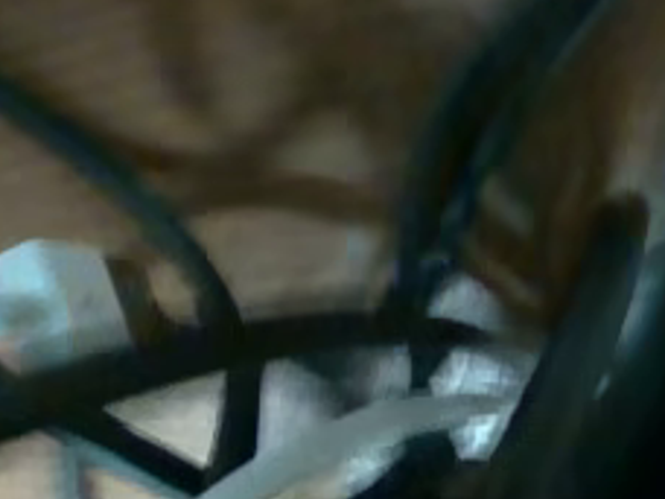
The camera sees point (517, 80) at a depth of 12 centimetres.
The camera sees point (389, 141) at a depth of 12 centimetres.
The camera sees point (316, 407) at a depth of 14 centimetres.
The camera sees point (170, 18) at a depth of 13 centimetres.
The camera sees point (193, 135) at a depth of 13 centimetres.
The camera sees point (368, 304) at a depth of 13 centimetres.
